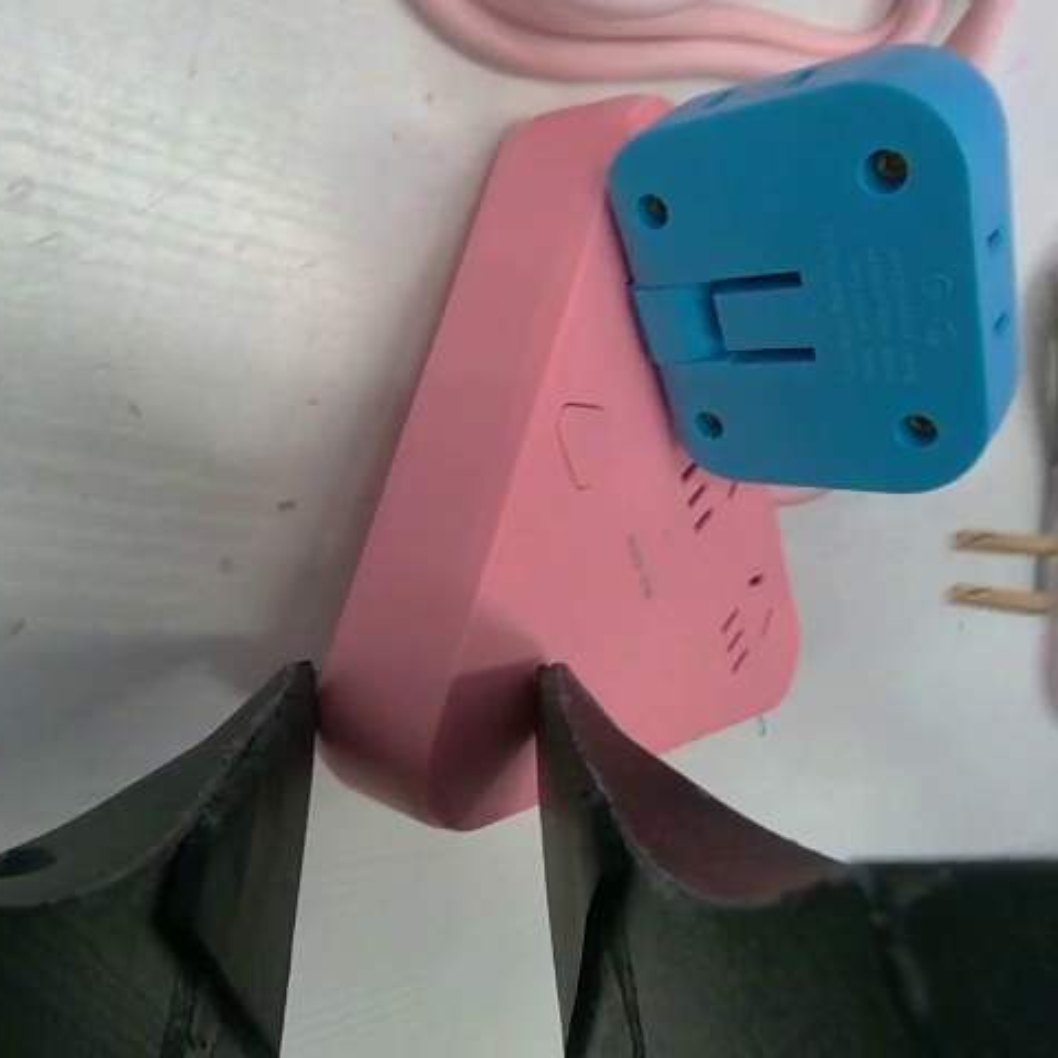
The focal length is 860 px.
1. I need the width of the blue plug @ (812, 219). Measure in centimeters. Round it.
6 centimeters
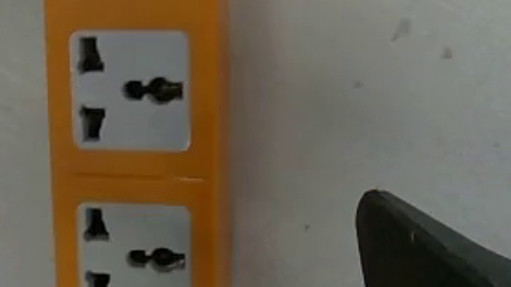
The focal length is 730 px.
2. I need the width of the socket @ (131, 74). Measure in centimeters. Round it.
3 centimeters
